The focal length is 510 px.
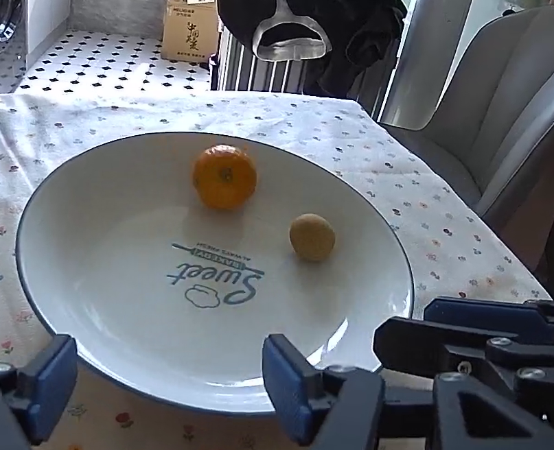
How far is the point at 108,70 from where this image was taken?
85.27 inches

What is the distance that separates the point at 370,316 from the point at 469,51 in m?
1.094

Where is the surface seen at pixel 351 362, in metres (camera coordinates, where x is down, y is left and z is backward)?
(0.063, -0.036, -0.231)

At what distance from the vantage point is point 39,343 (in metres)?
0.219

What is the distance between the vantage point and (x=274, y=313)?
274 millimetres

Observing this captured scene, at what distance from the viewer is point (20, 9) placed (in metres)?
1.696

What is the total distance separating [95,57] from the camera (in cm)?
224.3

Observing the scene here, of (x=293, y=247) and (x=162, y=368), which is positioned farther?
(x=293, y=247)

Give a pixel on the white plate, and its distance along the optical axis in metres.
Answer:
(110, 315), 0.241 metres

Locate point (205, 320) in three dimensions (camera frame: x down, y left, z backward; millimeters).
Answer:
(49, 36, -258)

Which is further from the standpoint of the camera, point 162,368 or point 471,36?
point 471,36

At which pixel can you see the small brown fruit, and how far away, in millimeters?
(312, 237), 303 millimeters

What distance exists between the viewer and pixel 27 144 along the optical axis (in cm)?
34.9

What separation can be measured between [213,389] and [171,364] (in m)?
0.023

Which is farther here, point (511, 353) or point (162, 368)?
point (162, 368)

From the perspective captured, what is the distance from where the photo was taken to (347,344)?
0.251 m

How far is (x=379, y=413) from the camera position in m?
0.088

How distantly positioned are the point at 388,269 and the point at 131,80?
2062 mm

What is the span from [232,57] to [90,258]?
1.049m
